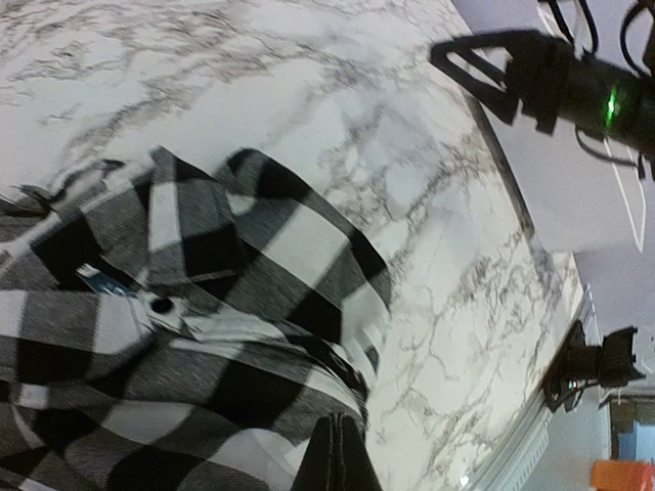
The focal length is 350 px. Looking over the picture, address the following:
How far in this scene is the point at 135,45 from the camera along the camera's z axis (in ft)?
0.718

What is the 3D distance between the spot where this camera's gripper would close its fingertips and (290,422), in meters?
0.078

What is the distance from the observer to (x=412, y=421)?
292 millimetres

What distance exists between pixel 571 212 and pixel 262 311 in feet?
1.377

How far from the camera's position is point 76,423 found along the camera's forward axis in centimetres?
13.7

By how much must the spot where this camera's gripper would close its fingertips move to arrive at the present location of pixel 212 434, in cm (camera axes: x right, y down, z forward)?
(-6.3, 3.9, 5.9)

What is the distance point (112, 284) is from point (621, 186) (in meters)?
0.502

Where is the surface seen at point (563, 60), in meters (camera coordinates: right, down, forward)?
(0.139, -0.116, 0.156)

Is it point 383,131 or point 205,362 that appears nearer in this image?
point 205,362

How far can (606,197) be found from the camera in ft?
1.094

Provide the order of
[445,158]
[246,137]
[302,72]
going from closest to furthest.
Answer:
[246,137] < [302,72] < [445,158]

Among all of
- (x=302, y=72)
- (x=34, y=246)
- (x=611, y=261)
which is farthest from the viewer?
(x=611, y=261)

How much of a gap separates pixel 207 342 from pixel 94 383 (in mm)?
70

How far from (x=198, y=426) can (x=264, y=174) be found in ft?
0.507

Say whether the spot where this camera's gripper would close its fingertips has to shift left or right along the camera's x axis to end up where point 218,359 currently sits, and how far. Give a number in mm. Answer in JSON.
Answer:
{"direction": "left", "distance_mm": 59}

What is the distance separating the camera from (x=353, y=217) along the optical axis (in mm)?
299

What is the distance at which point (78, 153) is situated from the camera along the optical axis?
0.188m

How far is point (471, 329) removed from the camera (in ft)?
1.168

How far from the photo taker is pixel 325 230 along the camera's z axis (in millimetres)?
203

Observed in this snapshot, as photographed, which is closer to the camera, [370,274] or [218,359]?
[218,359]

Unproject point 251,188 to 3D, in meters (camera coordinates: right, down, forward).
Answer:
(-0.052, -0.040, 0.212)

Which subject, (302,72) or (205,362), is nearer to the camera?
(205,362)

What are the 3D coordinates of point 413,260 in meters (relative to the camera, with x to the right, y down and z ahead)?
(0.077, 0.008, 0.327)

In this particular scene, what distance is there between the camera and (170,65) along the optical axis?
0.764ft

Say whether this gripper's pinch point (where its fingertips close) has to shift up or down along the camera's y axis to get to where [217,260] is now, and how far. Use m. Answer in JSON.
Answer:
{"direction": "up", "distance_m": 0.049}

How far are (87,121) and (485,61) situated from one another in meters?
0.324

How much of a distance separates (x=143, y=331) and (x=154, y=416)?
0.046 m
